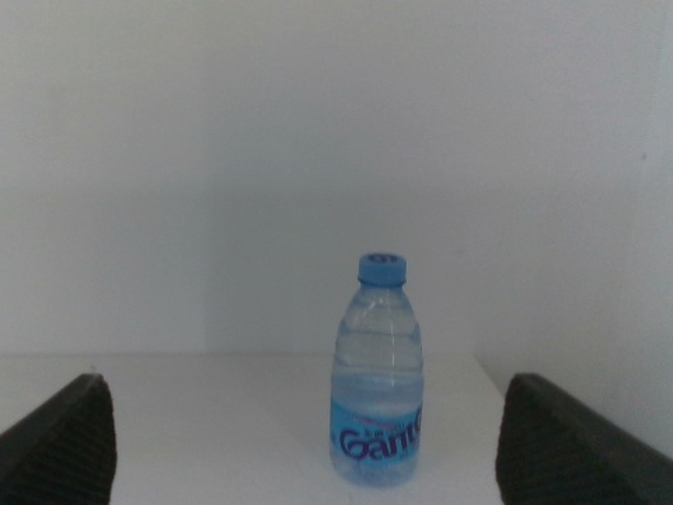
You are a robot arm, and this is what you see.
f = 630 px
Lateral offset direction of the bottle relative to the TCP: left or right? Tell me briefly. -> Right, that's it.
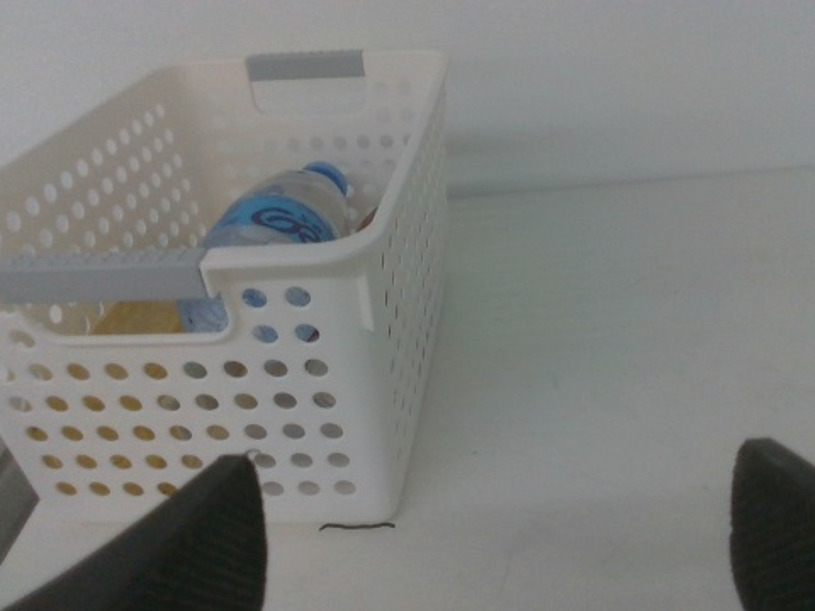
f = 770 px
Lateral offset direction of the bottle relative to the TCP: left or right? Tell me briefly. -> Left, that's it.
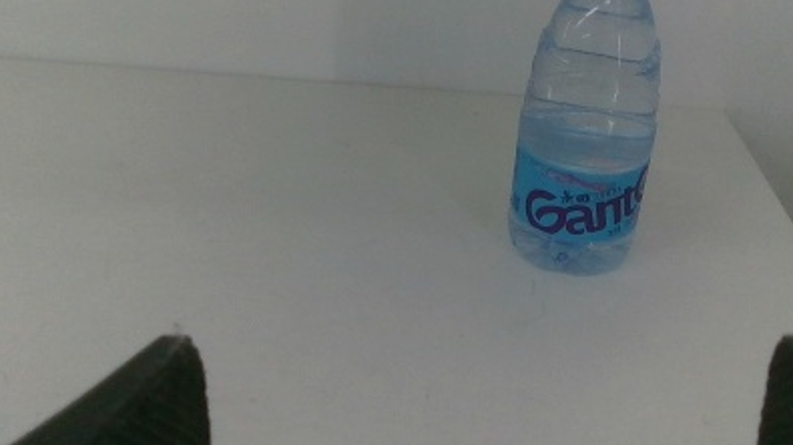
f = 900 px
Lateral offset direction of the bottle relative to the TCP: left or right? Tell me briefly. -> Right, that's it.
